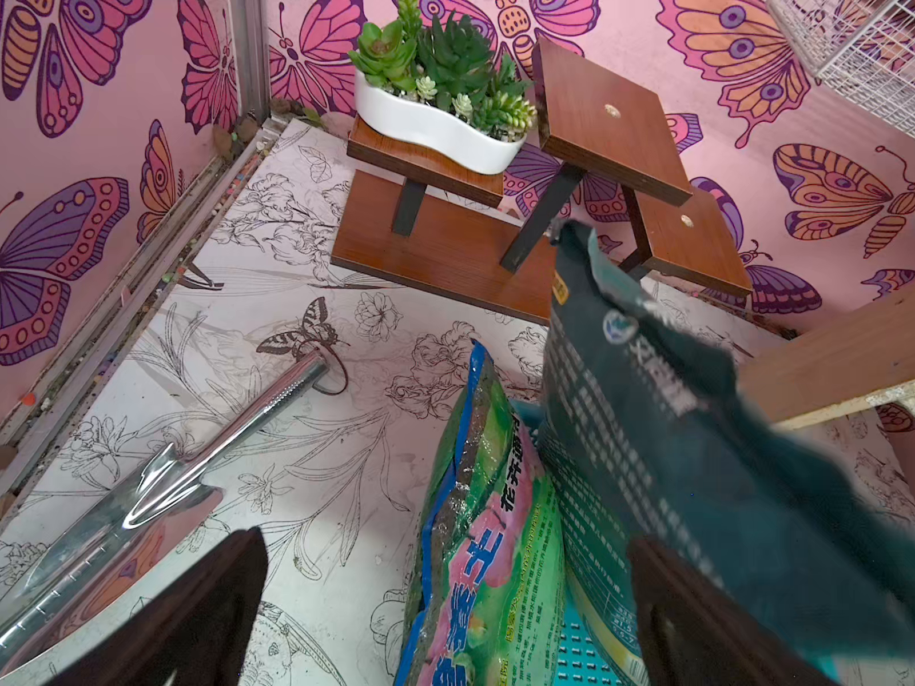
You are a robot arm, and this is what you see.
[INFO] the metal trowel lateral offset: 21.9 centimetres to the left
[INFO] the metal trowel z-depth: 29.6 centimetres
